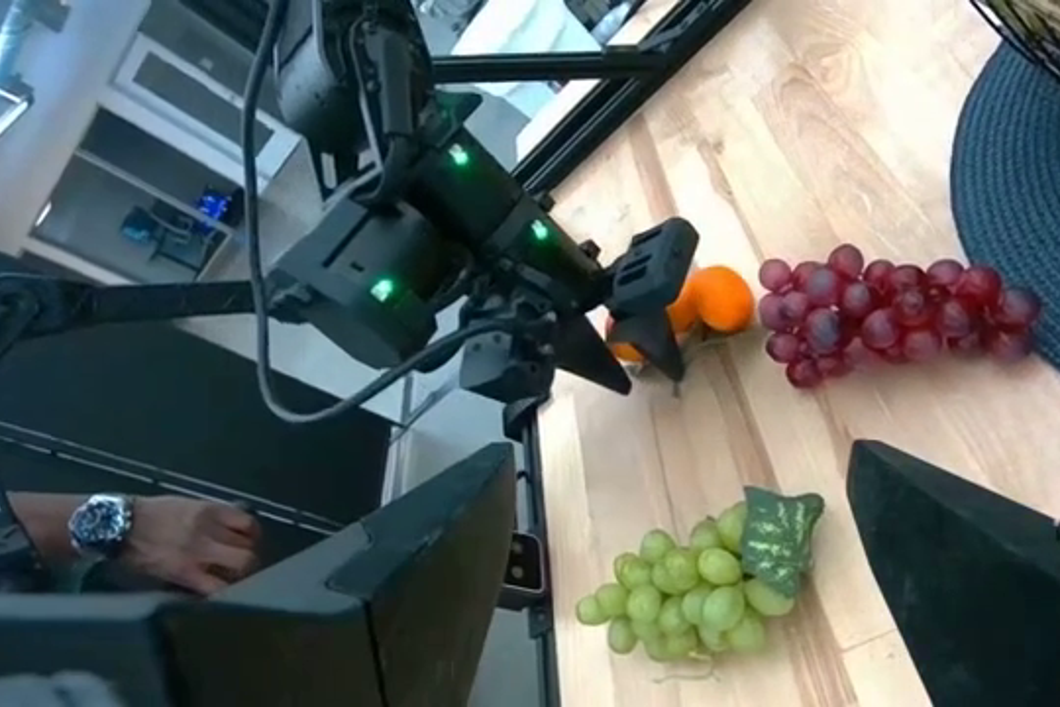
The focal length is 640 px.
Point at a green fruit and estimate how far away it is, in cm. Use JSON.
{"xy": [770, 605], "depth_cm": 29.0}
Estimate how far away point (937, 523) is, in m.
0.080
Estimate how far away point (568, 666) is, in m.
0.399
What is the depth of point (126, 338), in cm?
203.9
